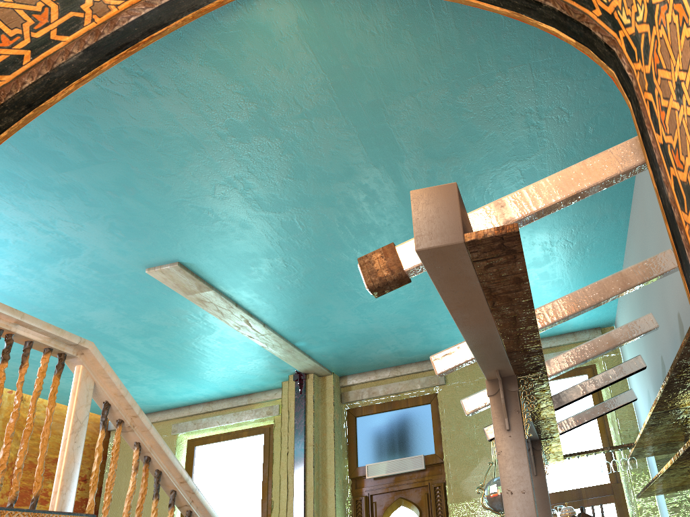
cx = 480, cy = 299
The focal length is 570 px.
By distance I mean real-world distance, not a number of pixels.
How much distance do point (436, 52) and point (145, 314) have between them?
4.77m

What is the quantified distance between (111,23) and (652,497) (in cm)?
778

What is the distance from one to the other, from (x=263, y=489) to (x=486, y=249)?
8349 mm

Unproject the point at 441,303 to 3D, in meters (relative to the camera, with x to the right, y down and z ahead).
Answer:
(-0.53, 0.05, 7.36)

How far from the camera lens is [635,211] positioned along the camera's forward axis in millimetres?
5717

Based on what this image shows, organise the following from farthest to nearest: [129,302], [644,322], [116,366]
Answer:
[116,366] > [129,302] > [644,322]

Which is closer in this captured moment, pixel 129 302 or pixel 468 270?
pixel 468 270

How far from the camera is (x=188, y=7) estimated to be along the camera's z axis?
3.12 metres

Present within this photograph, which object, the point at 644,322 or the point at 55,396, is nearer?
the point at 55,396

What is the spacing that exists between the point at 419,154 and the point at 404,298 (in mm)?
2681

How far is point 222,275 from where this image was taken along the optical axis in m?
5.99

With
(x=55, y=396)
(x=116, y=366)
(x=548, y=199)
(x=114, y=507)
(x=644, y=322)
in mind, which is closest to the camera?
(x=548, y=199)

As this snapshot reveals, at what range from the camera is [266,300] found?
662cm

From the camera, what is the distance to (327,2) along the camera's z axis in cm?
338

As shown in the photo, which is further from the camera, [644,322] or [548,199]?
[644,322]

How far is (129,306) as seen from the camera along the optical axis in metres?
6.30

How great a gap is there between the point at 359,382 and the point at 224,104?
5925 mm

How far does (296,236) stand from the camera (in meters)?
5.53

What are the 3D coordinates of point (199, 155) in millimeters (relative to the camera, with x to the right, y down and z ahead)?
(-2184, -1096, 4371)

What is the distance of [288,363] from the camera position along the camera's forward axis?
8.37m

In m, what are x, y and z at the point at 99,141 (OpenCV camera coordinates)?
(-2.77, -1.13, 4.11)

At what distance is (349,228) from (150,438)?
7.95ft

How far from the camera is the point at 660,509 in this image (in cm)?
774
